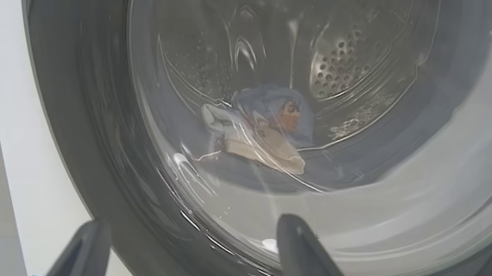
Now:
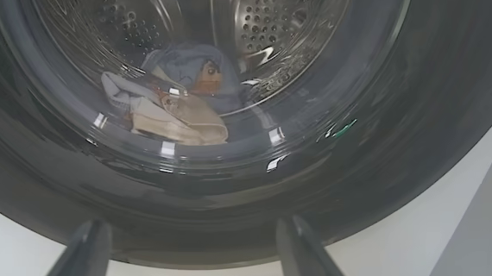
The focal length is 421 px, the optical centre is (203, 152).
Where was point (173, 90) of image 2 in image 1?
[261, 124]
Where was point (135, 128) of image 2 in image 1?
[227, 151]
